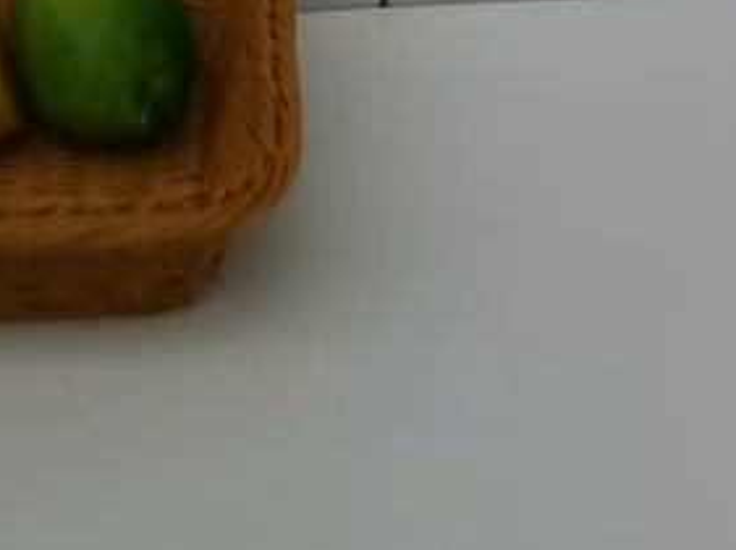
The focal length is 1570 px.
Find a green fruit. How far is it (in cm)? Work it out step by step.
Pixel: (103, 32)
Endpoints: (14, 44), (192, 44)
Span in the image = 192 − 14 = 178 px
True span ≈ 6.1 cm
Depth = focal length × true span / span in the image = 1570 × 6.1 / 178 = 53.8 cm
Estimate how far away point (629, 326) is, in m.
0.493
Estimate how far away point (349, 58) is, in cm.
60.6
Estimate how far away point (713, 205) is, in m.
0.529
